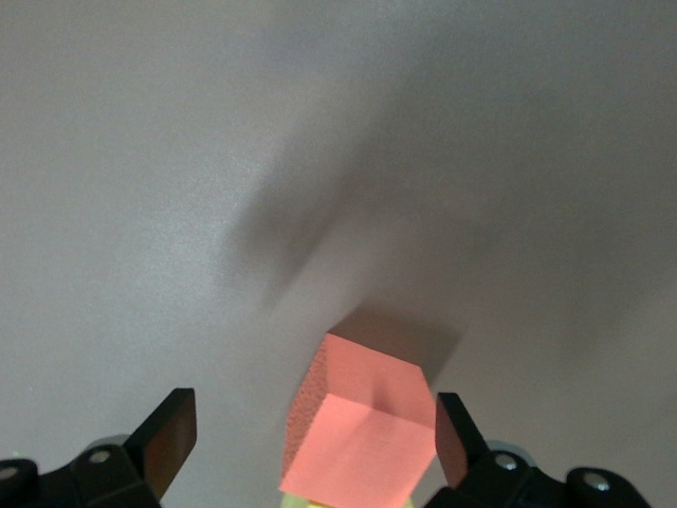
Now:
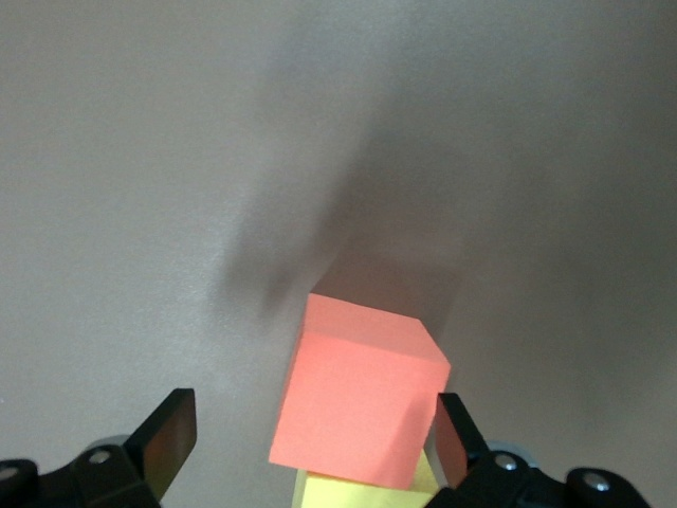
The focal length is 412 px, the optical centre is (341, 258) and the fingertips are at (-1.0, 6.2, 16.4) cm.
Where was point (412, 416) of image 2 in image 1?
[408, 473]
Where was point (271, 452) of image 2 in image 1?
[282, 483]
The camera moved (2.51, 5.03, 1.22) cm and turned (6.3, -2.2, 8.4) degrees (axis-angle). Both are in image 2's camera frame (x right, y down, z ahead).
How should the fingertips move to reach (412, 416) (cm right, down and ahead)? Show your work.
In image 1: (408, 473)
Lens distortion: small
With the camera's turn undone = (408, 473) rotated by (-6.3, 2.2, -8.4) degrees = (466, 522)
Shift in y = 522 − 416 = 106 px
Pixels from centre = 522 − 258 = 264 px
Depth = (focal length × move down − pixels from centre × move ahead) / shift = (412 × 5.03 − 264 × 1.22) / 106 = (2072.36 − 322.08) / 106 = 1750.28 / 106 = 16.5 cm
Right of the camera = (x − centre x) × depth / focal length = (412 − 341) × 16.5 / 412 = 2.8 cm
Down from the camera = (y − centre y) × depth / focal length = (416 − 258) × 16.5 / 412 = 6.3 cm
From the fingertips = (right, down, depth) − fingertips = (2.8, 6.3, 16.5) − (-1.0, 6.2, 16.4) = (3.8, 0.1, 0.1) cm
Would the fingertips close on that exact spot? maybe
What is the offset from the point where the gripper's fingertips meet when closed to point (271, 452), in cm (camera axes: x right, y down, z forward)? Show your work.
In image 1: (282, 483)
Lens distortion: small
With the camera's turn undone = (282, 483) rotated by (-6.3, 2.2, -8.4) degrees = (334, 550)
Shift in y = 550 − 452 = 98 px
Pixels from centre = 550 − 258 = 292 px
Depth = (focal length × move down − pixels from centre × move ahead) / shift = (412 × 5.03 − 292 × 1.22) / 98 = (2072.36 − 356.24) / 98 = 1716.12 / 98 = 17.5 cm
Right of the camera = (x − centre x) × depth / focal length = (271 − 341) × 17.5 / 412 = -3.0 cm
Down from the camera = (y − centre y) × depth / focal length = (452 − 258) × 17.5 / 412 = 8.2 cm
From the fingertips = (right, down, depth) − fingertips = (-3.0, 8.2, 17.5) − (-1.0, 6.2, 16.4) = (-2.0, 2.0, 1.1) cm
Would the fingertips close on that exact spot? no
